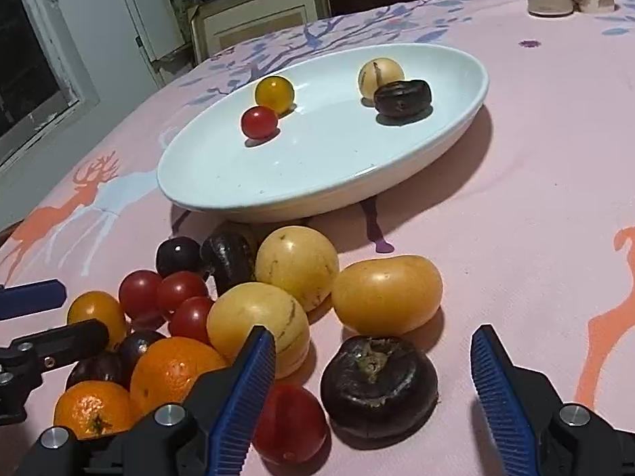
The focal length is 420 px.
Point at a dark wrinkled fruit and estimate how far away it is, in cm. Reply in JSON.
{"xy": [377, 388], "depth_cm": 13.3}
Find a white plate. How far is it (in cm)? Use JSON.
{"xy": [332, 156], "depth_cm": 28.7}
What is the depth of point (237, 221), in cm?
22.7
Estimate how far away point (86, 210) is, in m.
0.354
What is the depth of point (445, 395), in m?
0.145
